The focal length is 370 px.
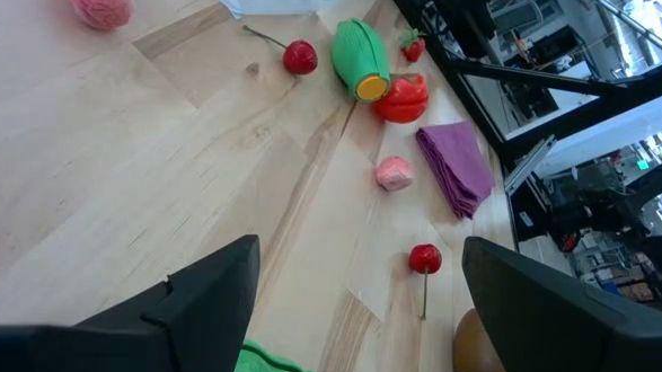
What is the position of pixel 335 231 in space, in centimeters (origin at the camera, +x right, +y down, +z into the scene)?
(0.3, 3.1, 24.5)

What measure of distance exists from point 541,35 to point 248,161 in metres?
2.73

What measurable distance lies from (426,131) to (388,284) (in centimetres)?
23.3

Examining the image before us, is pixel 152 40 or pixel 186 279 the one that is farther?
pixel 152 40

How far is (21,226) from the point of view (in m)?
0.12

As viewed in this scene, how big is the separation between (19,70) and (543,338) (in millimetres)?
190

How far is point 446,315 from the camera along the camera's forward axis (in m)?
0.31

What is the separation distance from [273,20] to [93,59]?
0.552 feet

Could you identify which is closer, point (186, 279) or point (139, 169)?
point (186, 279)

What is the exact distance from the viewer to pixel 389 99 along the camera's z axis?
352mm

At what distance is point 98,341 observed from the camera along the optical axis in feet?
0.14

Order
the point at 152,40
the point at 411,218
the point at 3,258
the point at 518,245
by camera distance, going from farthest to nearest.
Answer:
the point at 518,245
the point at 411,218
the point at 152,40
the point at 3,258

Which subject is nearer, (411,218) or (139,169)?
(139,169)

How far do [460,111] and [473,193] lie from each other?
0.28 metres

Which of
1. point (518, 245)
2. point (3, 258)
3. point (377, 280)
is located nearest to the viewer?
point (3, 258)

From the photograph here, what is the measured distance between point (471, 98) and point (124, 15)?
0.64 m

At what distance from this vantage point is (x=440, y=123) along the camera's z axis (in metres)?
0.54

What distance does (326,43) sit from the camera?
1.179 feet

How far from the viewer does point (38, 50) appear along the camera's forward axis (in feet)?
0.48

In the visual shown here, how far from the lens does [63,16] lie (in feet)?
0.53

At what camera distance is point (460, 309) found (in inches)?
13.36

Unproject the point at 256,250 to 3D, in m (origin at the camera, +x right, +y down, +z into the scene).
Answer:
(-0.021, 0.018, 0.102)

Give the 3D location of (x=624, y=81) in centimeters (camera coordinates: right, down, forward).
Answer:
(47.5, -16.9, 58.8)
